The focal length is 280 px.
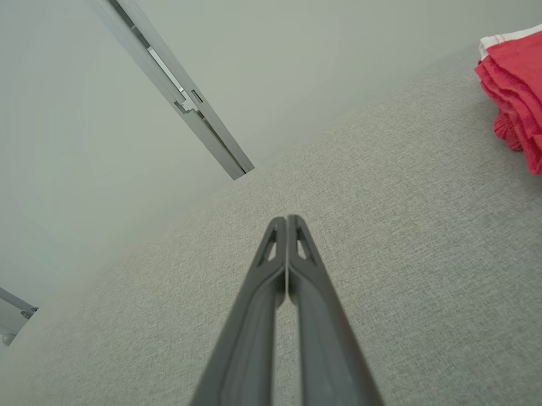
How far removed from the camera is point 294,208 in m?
0.31

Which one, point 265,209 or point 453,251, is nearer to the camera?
point 453,251

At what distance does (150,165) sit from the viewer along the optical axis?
77.9cm

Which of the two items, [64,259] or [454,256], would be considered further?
[64,259]

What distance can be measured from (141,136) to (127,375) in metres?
0.61

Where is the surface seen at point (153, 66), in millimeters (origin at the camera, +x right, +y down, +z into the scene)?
(-275, -318, 647)

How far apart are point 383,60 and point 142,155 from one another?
26.31 inches

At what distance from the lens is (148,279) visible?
0.37m

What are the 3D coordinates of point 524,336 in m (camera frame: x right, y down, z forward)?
(0.134, 0.071, 0.140)

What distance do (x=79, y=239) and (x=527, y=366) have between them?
1079 mm

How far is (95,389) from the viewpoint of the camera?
0.28m

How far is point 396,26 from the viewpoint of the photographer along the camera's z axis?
630 mm

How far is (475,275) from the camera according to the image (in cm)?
17.1

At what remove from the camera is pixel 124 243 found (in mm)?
921

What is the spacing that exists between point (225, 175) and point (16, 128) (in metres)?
0.54

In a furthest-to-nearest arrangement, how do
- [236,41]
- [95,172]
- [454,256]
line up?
1. [95,172]
2. [236,41]
3. [454,256]

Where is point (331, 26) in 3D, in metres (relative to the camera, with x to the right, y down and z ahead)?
(0.137, -0.403, 0.623)

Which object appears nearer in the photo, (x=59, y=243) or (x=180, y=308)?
(x=180, y=308)

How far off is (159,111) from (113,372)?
596 mm

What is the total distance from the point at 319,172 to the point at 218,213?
15.9cm

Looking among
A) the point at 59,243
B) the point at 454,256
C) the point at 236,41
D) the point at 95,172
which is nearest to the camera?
the point at 454,256

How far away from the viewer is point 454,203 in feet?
0.69

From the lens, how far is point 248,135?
0.76 metres
